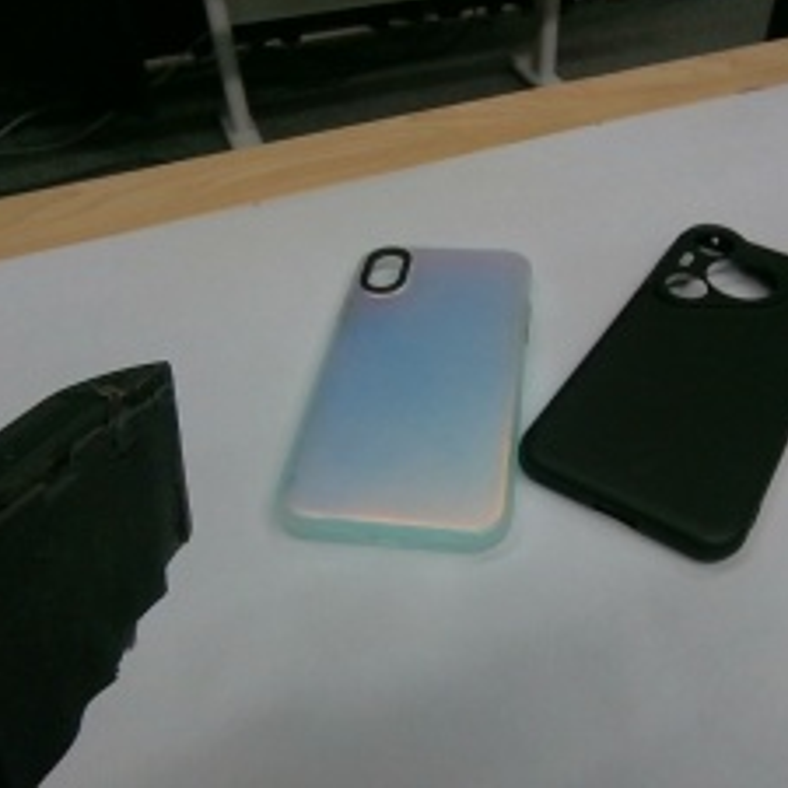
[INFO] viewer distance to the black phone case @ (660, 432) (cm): 25.8
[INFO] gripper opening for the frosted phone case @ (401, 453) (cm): 7.1
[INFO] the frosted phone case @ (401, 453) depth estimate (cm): 25.1
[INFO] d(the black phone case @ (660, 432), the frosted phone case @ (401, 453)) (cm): 8.7
